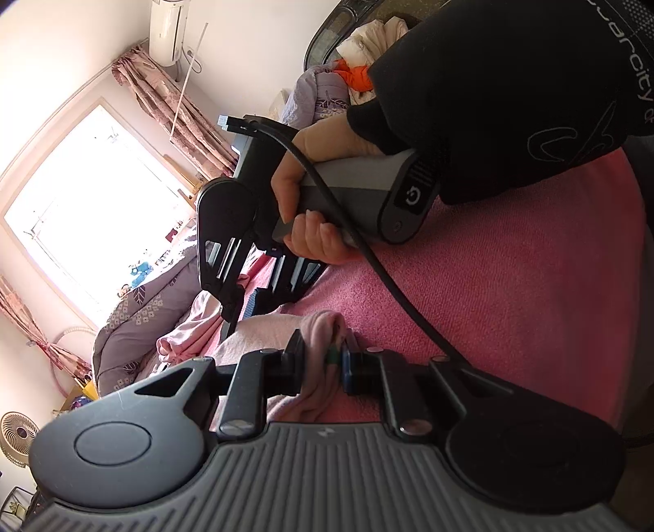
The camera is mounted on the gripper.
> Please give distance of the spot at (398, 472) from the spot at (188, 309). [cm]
112.1
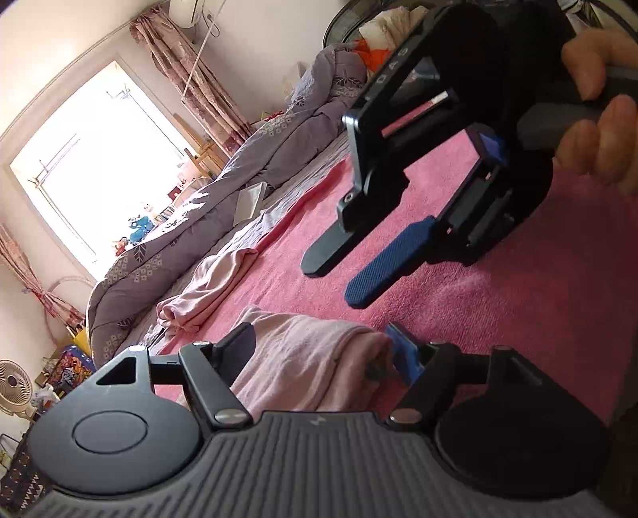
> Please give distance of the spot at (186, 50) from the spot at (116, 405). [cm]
292.2
